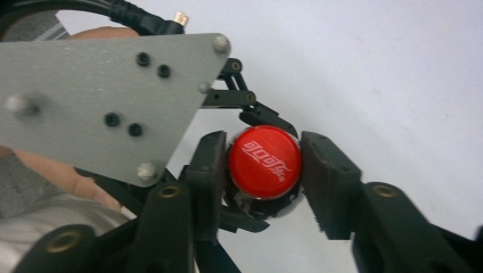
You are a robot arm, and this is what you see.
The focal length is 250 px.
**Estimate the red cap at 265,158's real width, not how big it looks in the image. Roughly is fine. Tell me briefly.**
The physical width of the red cap at 265,158 comes out to 3 centimetres.

